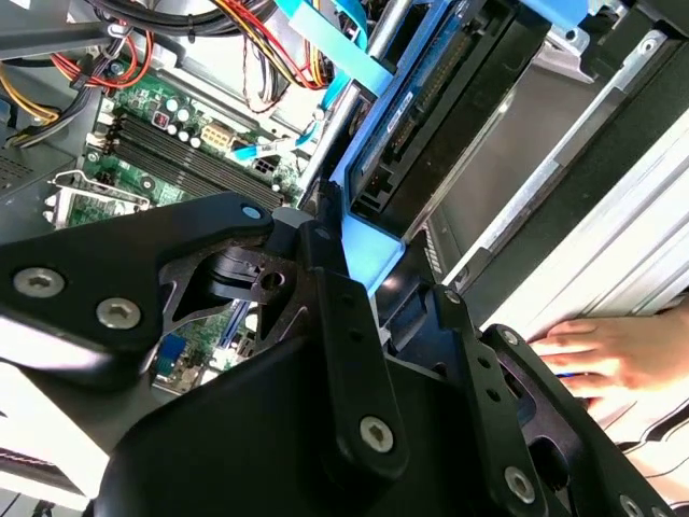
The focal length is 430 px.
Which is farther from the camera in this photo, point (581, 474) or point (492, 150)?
point (492, 150)

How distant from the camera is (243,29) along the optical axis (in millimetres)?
225

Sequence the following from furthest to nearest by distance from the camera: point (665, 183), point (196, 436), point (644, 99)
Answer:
point (665, 183) > point (644, 99) > point (196, 436)

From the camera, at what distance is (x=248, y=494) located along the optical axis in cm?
5.5

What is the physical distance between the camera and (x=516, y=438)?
78 millimetres

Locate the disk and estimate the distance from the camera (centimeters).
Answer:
(447, 120), 13.1 centimeters

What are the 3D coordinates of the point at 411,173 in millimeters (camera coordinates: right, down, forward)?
(22, -27, 139)

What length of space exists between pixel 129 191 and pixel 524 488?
346 mm

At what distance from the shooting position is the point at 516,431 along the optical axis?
0.079 meters

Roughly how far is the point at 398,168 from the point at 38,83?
30.9cm

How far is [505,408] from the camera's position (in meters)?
0.084

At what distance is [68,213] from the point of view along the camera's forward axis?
33.2 centimetres

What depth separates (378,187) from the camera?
0.141 m

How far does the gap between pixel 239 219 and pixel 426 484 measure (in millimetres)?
69

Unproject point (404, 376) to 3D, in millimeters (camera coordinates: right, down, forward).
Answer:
(13, 25, 87)

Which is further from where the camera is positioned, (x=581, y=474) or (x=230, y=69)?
(x=230, y=69)

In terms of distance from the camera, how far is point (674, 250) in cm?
36.8

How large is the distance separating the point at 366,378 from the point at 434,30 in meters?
0.111
